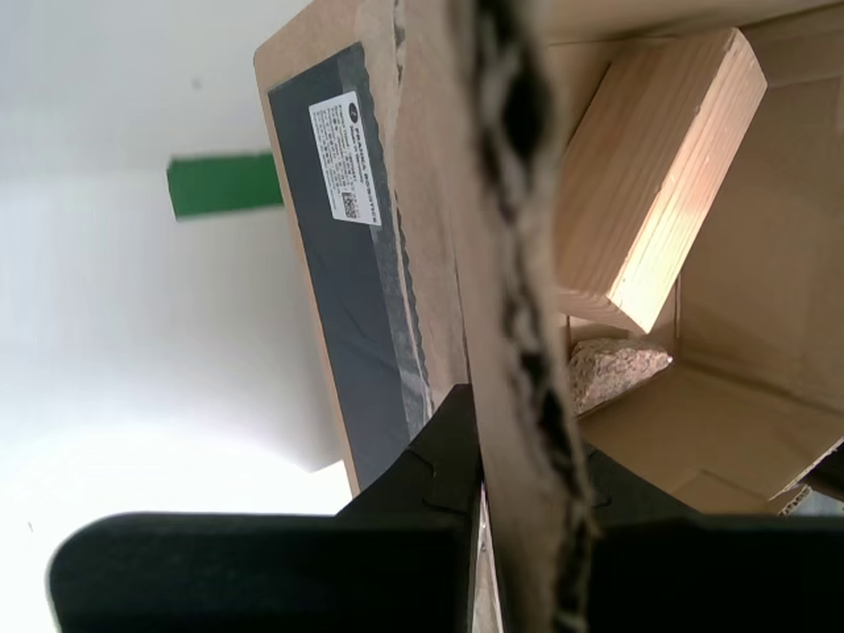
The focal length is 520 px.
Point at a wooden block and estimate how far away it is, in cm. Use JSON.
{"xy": [661, 132], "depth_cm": 20.2}
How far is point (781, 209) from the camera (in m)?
0.257
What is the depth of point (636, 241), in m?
0.189
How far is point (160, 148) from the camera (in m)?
0.163
